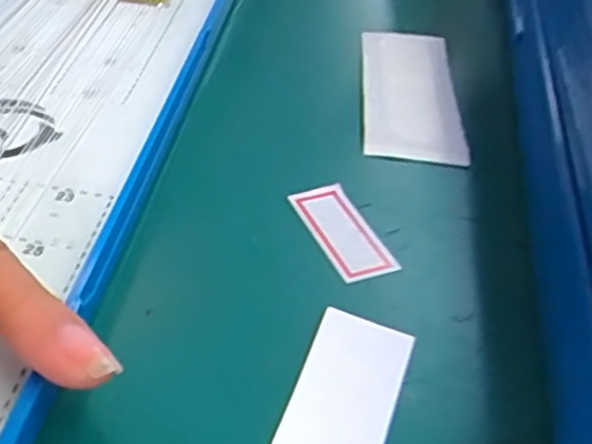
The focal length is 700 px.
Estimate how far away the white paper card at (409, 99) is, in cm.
23.6
